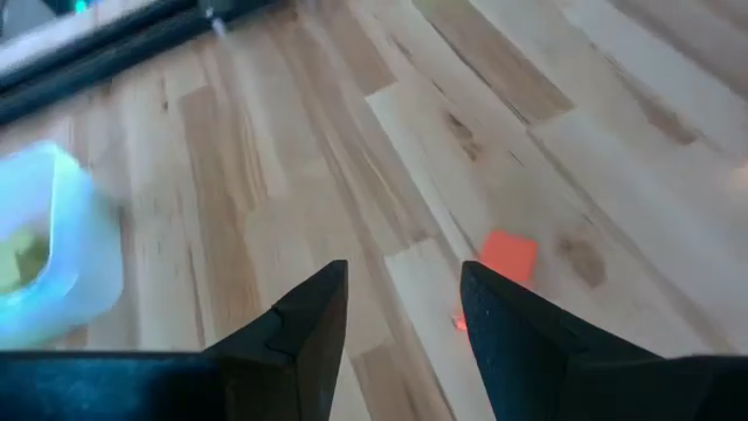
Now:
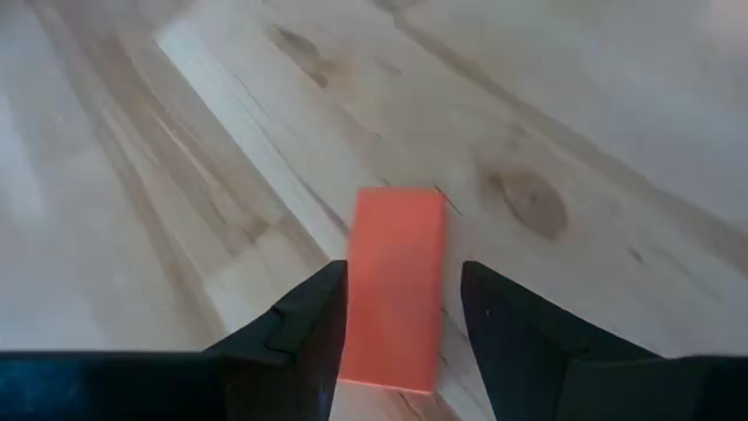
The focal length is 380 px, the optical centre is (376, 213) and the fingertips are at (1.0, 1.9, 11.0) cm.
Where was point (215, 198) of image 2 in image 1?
[396, 210]
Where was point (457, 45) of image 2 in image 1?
[563, 157]
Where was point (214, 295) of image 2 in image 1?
[390, 266]
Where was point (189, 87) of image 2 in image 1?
[386, 137]
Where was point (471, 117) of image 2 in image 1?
[561, 204]
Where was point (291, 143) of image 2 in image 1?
[448, 190]
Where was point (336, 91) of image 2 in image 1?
[480, 165]
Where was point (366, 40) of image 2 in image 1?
[505, 137]
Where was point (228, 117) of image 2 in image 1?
[409, 162]
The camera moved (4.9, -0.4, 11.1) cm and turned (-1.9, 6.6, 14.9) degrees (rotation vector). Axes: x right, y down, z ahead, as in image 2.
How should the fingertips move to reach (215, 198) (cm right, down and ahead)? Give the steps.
In image 1: (396, 210)
Lens distortion: small
Without the rotation = (396, 210) rotated by (1.9, -6.6, -14.9) degrees = (350, 198)
Shift in x = 350 − 215 = 135 px
Pixels from centre = 350 − 376 = -26 px
Depth = (focal length × move right − pixels from centre × move ahead) / shift = (380 × 4.9 − (-26) × 11.1) / 135 = (1862 − (-288.6)) / 135 = 2150.6 / 135 = 15.9 cm
Right of the camera = (x − centre x) × depth / focal length = (215 − 376) × 15.9 / 380 = -6.7 cm
Down from the camera = (y − centre y) × depth / focal length = (198 − 213) × 15.9 / 380 = -0.6 cm
From the fingertips = (right, down, depth) − fingertips = (-6.7, -0.6, 15.9) − (1.0, 1.9, 11.0) = (-7.7, -2.5, 4.9) cm
Between the fingers? no
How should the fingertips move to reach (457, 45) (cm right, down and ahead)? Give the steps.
In image 1: (563, 157)
Lens distortion: small
Without the rotation = (563, 157) rotated by (1.9, -6.6, -14.9) degrees = (492, 108)
Shift in y = 108 − 45 = 63 px
Pixels from centre = 108 − 213 = -105 px
Depth = (focal length × move down − pixels from centre × move ahead) / shift = (380 × (-0.4) − (-105) × 11.1) / 63 = (-152 − (-1165.5)) / 63 = 1013.5 / 63 = 16.1 cm
Right of the camera = (x − centre x) × depth / focal length = (457 − 376) × 16.1 / 380 = 3.4 cm
Down from the camera = (y − centre y) × depth / focal length = (45 − 213) × 16.1 / 380 = -7.1 cm
From the fingertips = (right, down, depth) − fingertips = (3.4, -7.1, 16.1) − (1.0, 1.9, 11.0) = (2.4, -9.0, 5.1) cm
Between the fingers? no
